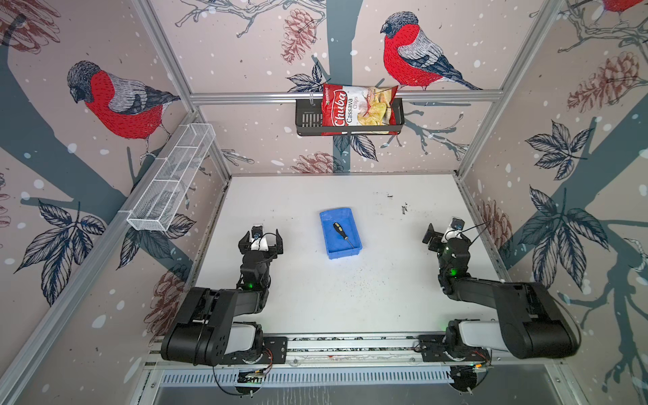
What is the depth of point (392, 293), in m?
0.86
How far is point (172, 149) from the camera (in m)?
0.81
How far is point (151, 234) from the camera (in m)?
0.78
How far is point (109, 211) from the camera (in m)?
0.64
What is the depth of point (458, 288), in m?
0.65
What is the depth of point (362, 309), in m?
0.83
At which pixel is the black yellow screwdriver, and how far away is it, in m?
(336, 225), 1.010 m
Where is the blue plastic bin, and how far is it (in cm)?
(337, 247), 98.3 cm
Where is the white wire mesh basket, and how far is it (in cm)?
(158, 206), 71.6 cm
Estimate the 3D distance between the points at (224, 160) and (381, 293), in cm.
93.4
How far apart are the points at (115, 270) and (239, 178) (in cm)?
67.8
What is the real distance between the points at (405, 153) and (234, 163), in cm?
84.8
